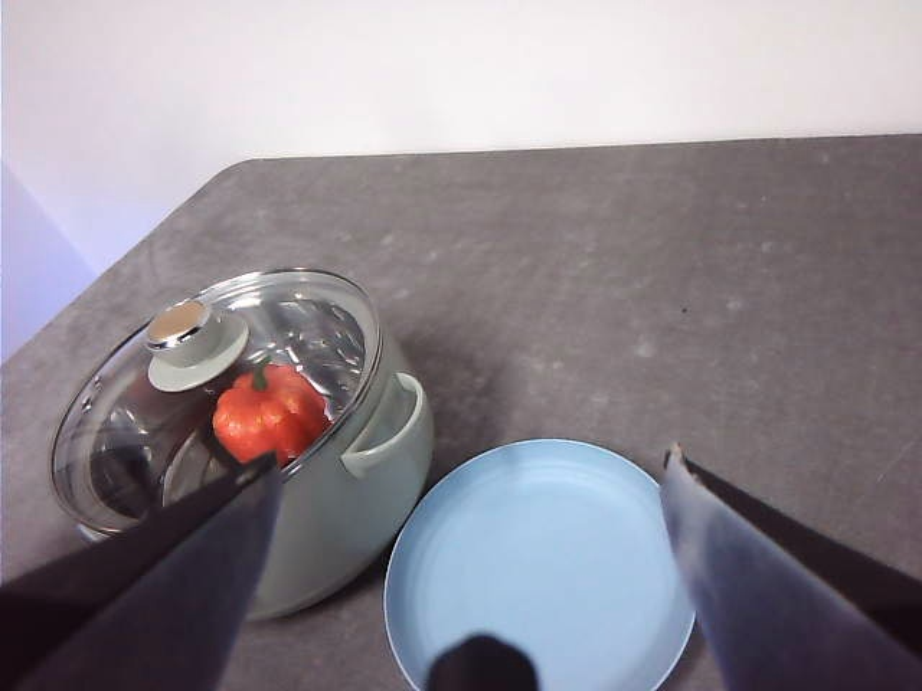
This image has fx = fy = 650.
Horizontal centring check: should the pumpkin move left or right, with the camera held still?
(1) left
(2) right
(2) right
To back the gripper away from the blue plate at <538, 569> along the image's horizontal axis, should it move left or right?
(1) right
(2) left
(2) left
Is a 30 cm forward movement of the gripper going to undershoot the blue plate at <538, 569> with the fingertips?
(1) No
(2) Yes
(1) No
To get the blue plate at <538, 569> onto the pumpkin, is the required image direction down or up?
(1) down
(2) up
(2) up
